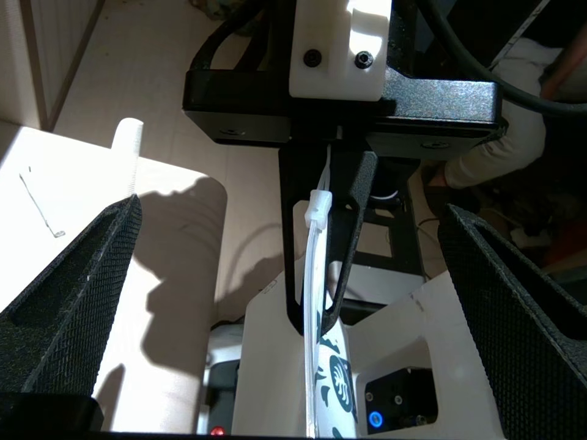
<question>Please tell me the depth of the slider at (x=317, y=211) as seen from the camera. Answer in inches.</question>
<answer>5.1 inches.</answer>
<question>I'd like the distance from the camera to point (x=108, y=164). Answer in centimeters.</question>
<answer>36.8 centimeters.</answer>
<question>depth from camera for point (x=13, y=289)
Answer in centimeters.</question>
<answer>28.2 centimeters.</answer>
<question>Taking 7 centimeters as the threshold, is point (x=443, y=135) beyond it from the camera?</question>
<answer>Yes.</answer>
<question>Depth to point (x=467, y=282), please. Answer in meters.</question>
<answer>0.108 meters.</answer>
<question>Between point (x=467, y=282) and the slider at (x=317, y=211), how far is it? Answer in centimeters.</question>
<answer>4.8 centimeters.</answer>
